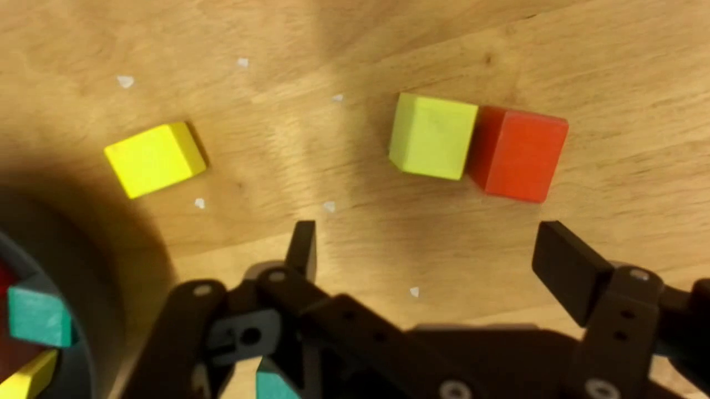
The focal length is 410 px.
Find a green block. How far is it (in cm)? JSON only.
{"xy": [432, 131], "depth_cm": 18.1}
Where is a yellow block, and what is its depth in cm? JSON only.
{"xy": [156, 159], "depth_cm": 20.4}
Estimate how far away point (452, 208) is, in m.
0.224
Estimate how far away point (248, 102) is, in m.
0.214
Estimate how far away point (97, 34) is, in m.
0.209
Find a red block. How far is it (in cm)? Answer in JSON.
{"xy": [518, 137], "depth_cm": 17.2}
